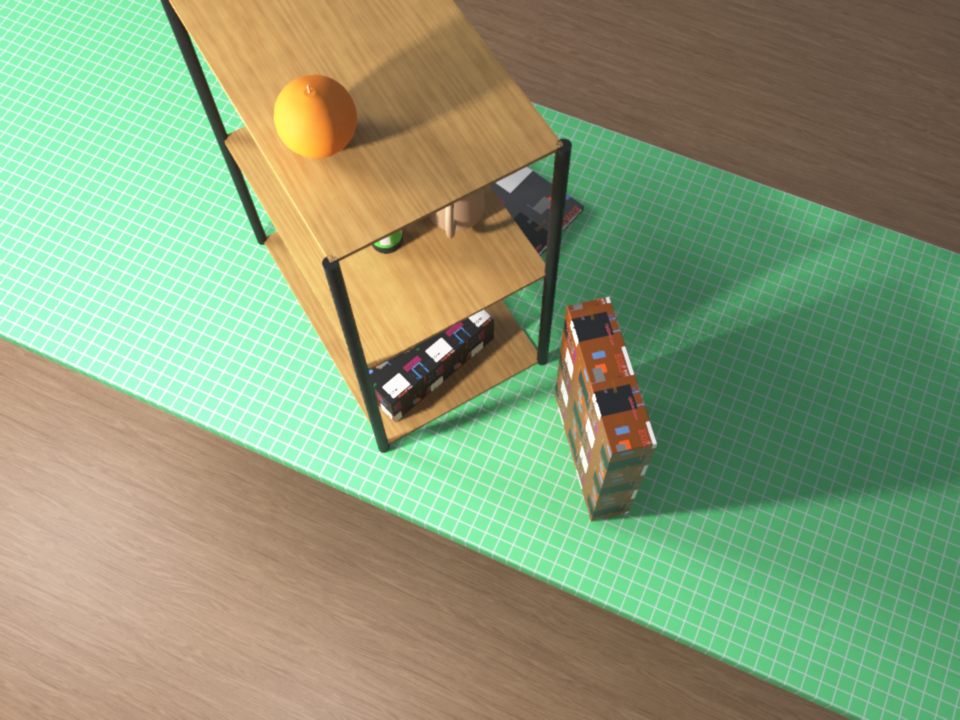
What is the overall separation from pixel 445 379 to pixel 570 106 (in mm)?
1579

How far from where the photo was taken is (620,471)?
127.0cm

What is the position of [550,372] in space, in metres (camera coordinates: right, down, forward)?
(0.108, 0.019, 1.559)

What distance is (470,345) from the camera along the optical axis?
1523 mm

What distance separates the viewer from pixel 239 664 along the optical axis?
2.270 m

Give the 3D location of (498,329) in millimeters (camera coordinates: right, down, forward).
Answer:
(29, -47, 1584)

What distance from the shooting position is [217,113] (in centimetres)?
136.4

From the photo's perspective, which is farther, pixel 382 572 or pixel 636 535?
pixel 382 572

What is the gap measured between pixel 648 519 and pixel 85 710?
1.450 m

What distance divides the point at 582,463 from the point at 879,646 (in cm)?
46.8

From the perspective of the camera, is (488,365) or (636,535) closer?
(636,535)

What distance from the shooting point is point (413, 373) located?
4.855ft

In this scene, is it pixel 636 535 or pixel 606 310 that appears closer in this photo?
pixel 606 310

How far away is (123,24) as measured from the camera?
1.860 m

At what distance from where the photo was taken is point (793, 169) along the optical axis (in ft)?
9.194

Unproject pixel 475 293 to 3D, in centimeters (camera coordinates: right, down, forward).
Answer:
(-0.6, -8.5, 130.6)

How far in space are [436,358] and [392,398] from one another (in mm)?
88

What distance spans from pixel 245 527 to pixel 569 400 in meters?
1.241

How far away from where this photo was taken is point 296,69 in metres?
1.121

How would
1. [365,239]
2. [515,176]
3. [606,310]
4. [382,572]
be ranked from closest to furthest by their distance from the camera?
1. [365,239]
2. [606,310]
3. [515,176]
4. [382,572]

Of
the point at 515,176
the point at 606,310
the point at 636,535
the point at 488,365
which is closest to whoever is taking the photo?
the point at 606,310

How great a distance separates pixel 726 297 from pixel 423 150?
70.8 centimetres

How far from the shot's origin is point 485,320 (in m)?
1.514
